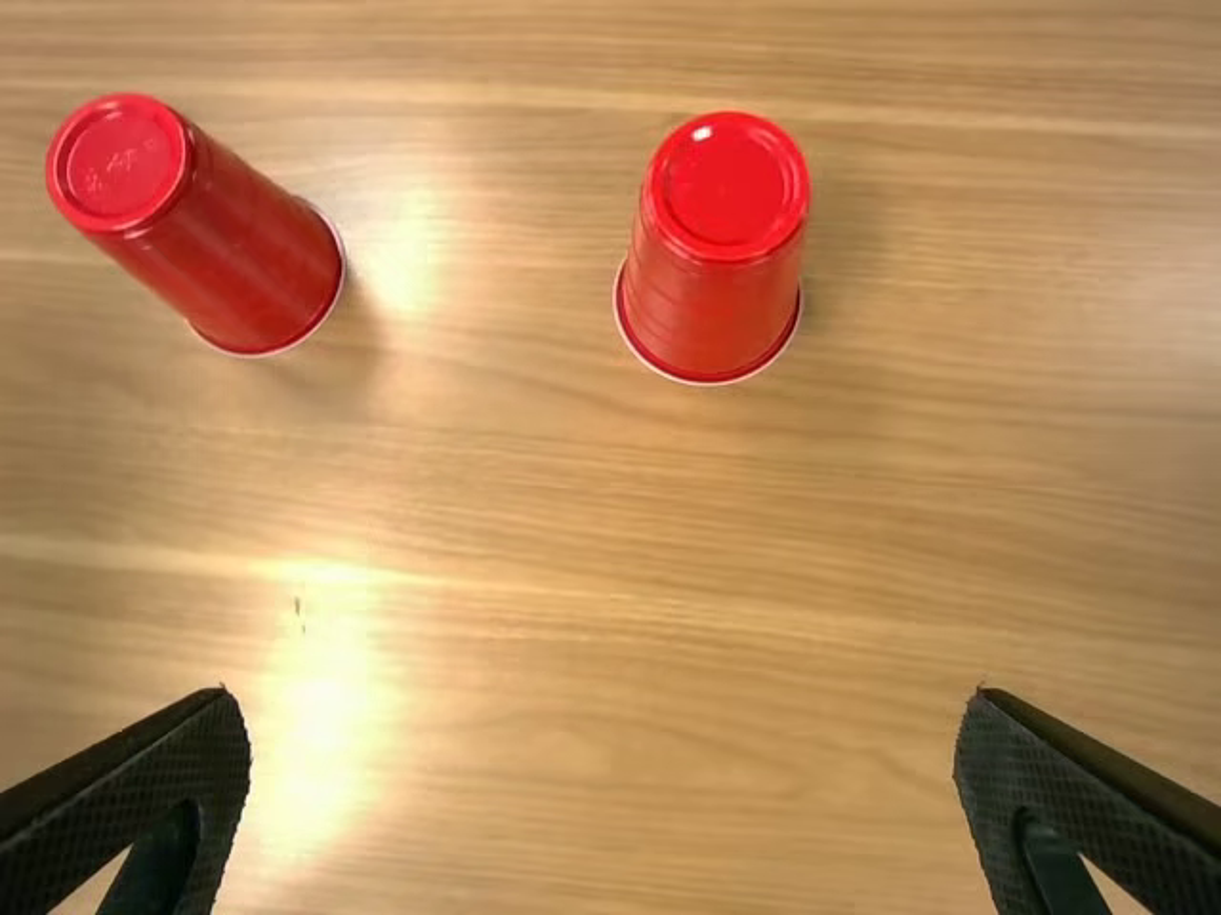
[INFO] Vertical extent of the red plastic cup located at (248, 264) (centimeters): 11
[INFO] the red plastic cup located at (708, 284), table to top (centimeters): 11
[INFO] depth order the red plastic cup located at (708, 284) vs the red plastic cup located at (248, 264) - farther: red plastic cup located at (248, 264)
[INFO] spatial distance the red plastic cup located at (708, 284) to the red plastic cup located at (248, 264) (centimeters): 22
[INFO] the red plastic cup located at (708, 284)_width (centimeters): 7
